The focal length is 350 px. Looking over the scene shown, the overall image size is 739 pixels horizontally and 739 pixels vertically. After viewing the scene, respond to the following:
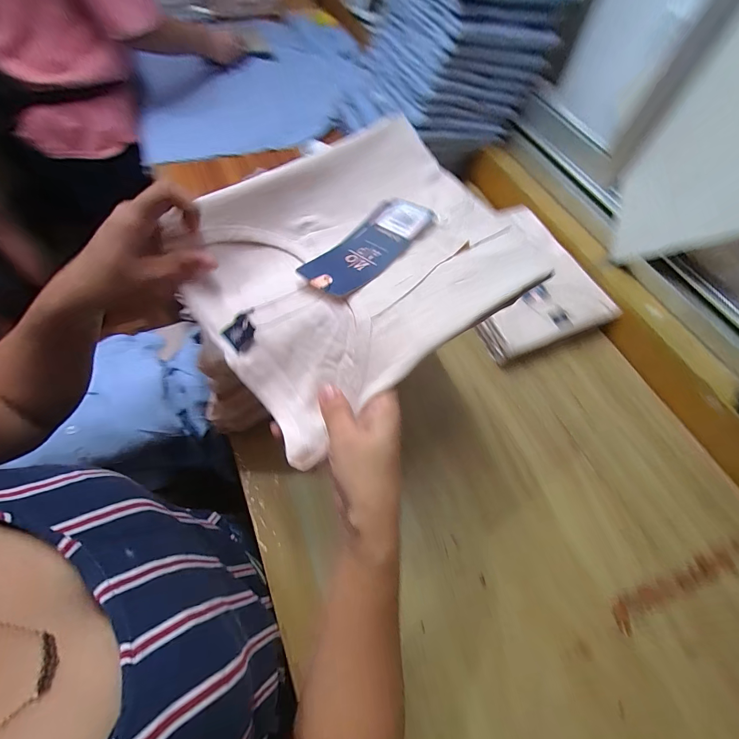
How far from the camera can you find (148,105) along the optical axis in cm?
87.1

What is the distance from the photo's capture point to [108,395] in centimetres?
47.5

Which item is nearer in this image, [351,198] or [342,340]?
[342,340]

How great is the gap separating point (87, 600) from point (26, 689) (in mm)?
46

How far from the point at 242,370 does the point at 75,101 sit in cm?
95.4

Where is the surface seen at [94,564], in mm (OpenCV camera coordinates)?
(-153, 108, 195)

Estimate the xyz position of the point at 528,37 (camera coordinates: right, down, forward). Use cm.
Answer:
(28.0, -58.3, 61.5)

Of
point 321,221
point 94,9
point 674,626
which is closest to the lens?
point 321,221

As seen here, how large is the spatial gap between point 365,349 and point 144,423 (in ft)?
1.316

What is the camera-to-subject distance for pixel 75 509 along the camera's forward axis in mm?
208

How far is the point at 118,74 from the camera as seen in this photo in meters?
0.792

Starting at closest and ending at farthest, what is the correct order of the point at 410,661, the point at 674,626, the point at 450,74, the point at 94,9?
the point at 410,661, the point at 674,626, the point at 450,74, the point at 94,9

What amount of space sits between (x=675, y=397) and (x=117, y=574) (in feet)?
2.222

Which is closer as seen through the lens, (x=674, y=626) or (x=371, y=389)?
(x=371, y=389)

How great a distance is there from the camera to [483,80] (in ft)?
2.126

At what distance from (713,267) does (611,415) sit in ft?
0.782

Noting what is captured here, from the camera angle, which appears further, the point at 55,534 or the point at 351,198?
the point at 351,198

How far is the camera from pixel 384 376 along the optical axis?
0.783ft

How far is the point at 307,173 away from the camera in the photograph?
29.2cm

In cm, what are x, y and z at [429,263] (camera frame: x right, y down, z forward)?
(4.7, -8.2, 27.3)

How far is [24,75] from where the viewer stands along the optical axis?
2.235 ft

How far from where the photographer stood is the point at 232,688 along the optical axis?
0.197 m

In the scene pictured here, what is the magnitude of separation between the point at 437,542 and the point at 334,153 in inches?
16.47
